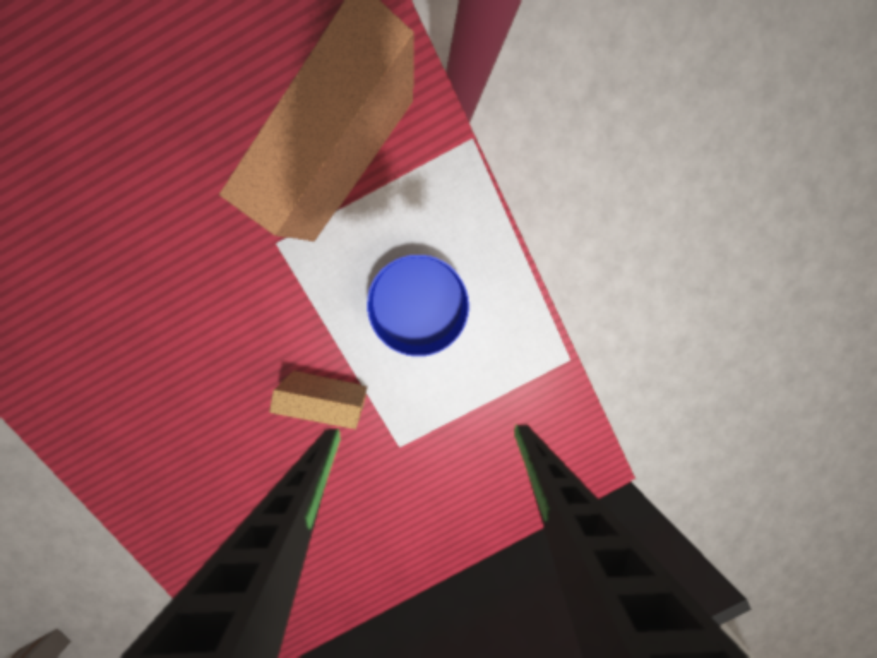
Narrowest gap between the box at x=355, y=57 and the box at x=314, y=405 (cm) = 18.4
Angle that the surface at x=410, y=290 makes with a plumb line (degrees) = 90
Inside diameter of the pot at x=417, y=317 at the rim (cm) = 12.6
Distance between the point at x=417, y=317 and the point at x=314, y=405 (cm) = 17.8
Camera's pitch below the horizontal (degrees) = 78
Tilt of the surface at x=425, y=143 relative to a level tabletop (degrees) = 0
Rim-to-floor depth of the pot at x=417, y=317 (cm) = 5.3
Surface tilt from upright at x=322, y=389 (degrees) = 0
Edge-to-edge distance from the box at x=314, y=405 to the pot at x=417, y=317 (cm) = 8.0
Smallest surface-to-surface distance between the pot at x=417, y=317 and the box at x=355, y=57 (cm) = 9.4
